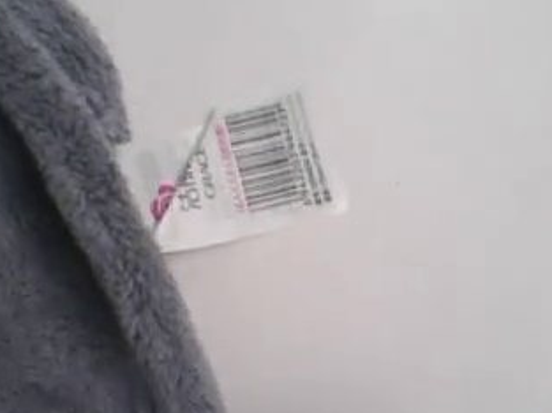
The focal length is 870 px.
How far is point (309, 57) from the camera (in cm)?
18.6
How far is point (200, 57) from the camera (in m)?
0.190
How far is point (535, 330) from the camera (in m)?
0.171
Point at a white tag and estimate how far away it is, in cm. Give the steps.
Position in the image: (237, 177)
Opposite edges: (215, 112), (247, 235)
Size in pixels = √((247 − 215)² + (235 − 112)²) = 127 px
Physical size ≈ 2.8 cm
Depth = focal length × physical size ÷ size in pixels = 870 × 2.8 ÷ 127 = 19.2 cm
